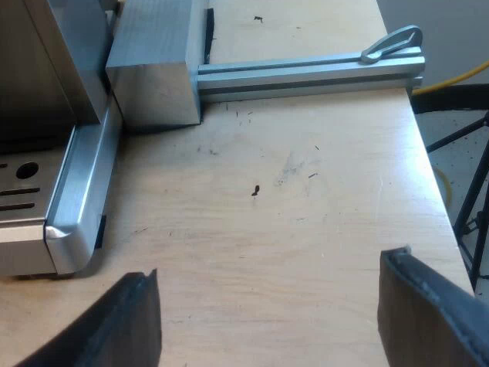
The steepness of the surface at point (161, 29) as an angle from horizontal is 1 deg.
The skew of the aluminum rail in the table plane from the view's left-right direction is 5 deg.
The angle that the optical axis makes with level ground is 49 deg.
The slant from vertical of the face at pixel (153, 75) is 1 deg.
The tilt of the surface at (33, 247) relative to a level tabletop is 77 deg.
